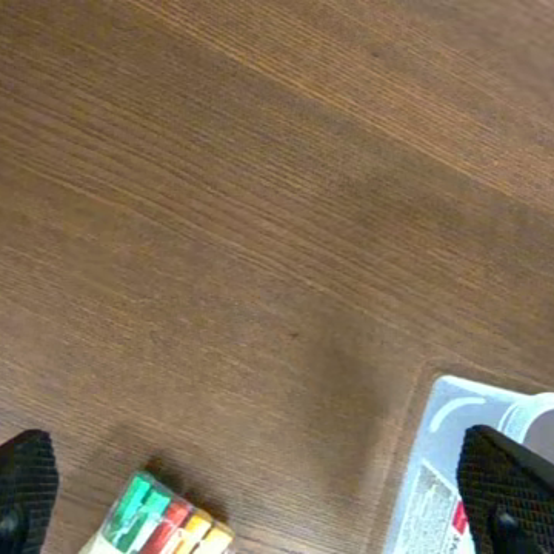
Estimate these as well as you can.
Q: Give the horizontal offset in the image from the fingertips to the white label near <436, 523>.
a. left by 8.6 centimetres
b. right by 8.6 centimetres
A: b. right by 8.6 centimetres
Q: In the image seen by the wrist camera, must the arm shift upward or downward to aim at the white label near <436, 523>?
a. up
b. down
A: b. down
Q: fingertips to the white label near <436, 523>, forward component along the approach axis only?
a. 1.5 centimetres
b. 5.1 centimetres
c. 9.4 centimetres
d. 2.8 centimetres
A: c. 9.4 centimetres
